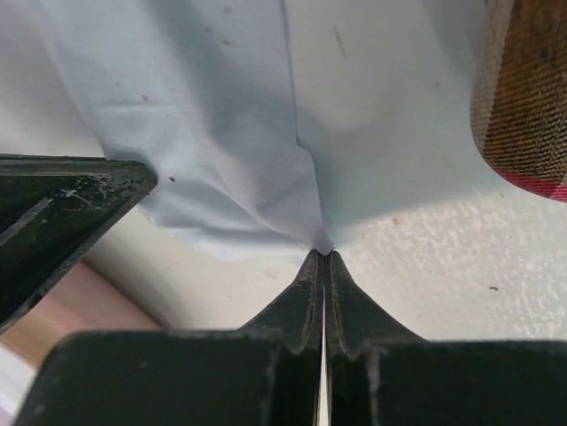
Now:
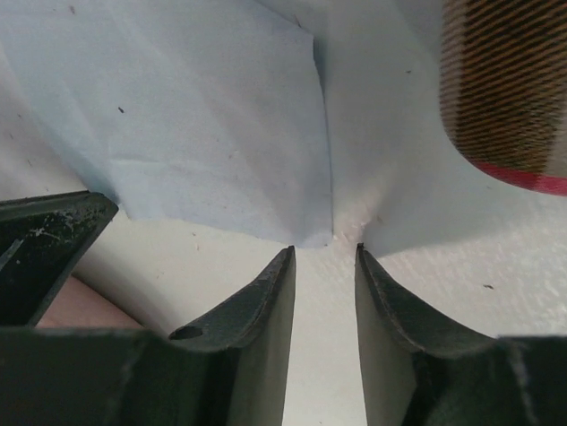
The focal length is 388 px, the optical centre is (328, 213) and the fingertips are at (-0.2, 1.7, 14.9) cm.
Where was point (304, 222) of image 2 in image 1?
[323, 220]
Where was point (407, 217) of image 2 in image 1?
[423, 219]
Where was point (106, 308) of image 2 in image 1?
[112, 293]
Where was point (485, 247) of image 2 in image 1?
[494, 251]
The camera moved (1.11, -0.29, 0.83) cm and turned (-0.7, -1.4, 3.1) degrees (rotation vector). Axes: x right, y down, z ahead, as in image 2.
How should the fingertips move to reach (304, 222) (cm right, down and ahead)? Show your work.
Match in image 1: (323, 220)
Lens distortion: small
With the camera's turn undone = (323, 220) rotated by (0.7, 1.4, -3.1) degrees = (333, 215)
Shift in x = 333 - 304 = 29 px
Pixels from centre = 333 - 328 = 5 px
Depth = (focal length × move right - pixels from centre × move ahead) / shift = (388 × 1.11 - 5 × 0.83) / 29 = (430.68 - 4.15) / 29 = 426.53 / 29 = 14.7 cm
Right of the camera = (x - centre x) × depth / focal length = (304 - 328) × 14.7 / 388 = -0.9 cm
Down from the camera = (y - centre y) × depth / focal length = (222 - 213) × 14.7 / 388 = 0.3 cm
Offset = (right, down, depth) - fingertips = (-0.9, 0.3, 14.7) - (-0.2, 1.7, 14.9) = (-0.7, -1.4, -0.2) cm
Between the fingers? maybe
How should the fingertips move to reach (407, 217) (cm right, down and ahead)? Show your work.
Match in image 1: (423, 219)
Lens distortion: small
With the camera's turn undone = (423, 219) rotated by (0.7, 1.4, -3.1) degrees = (433, 209)
Shift in x = 433 - 407 = 26 px
Pixels from centre = 433 - 328 = 105 px
Depth = (focal length × move right - pixels from centre × move ahead) / shift = (388 × 1.11 - 105 × 0.83) / 26 = (430.68 - 87.15) / 26 = 343.53 / 26 = 13.2 cm
Right of the camera = (x - centre x) × depth / focal length = (407 - 328) × 13.2 / 388 = 2.7 cm
Down from the camera = (y - centre y) × depth / focal length = (217 - 213) × 13.2 / 388 = 0.1 cm
Offset = (right, down, depth) - fingertips = (2.7, 0.1, 13.2) - (-0.2, 1.7, 14.9) = (2.9, -1.6, -1.7) cm
Between the fingers? no
